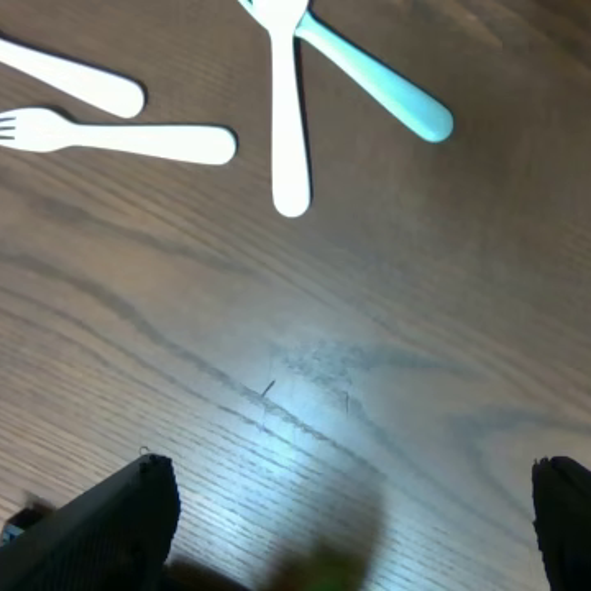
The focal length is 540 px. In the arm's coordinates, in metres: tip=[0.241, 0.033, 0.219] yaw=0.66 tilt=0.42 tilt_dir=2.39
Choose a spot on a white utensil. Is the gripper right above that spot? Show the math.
White utensil: pixel (33, 130)
Where the gripper would land: (372, 336)
Error right in the image ≈ -0.217 m
Error up in the image ≈ 0.127 m
Image right, in the arm's axes = (cos(yaw), sin(yaw)) = (cos(0.66), sin(0.66)) = (0.790, 0.613)
Image up, in the arm's axes = (-sin(yaw), cos(yaw)) = (-0.613, 0.790)
Move = error right × image right + error up × image up = -0.217 × (0.790, 0.613) + 0.127 × (-0.613, 0.790) = (-0.249, -0.033) m
Target = tip + move = (0.241, 0.033) + (-0.249, -0.033) = (-0.008, 0.000) m
Length of the move = √((-0.249)² + (-0.033)²) = 0.251 m
Lined up (within 0.02 m)? 0.251 ≥ 0.02, so no
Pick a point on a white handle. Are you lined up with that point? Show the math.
White handle: pixel (99, 87)
Where the gripper would land: (372, 336)
Error right in the image ≈ -0.172 m
Error up in the image ≈ 0.151 m
Image right, in the arm's axes = (cos(yaw), sin(yaw)) = (cos(0.66), sin(0.66)) = (0.790, 0.613)
Image up, in the arm's axes = (-sin(yaw), cos(yaw)) = (-0.613, 0.790)
Move = error right × image right + error up × image up = -0.172 × (0.790, 0.613) + 0.151 × (-0.613, 0.790) = (-0.228, 0.014) m
Target = tip + move = (0.241, 0.033) + (-0.228, 0.014) = (0.013, 0.047) m
Length of the move = √((-0.228)² + 0.014²) = 0.228 m
Lined up (within 0.02 m)? 0.228 ≥ 0.02, so no
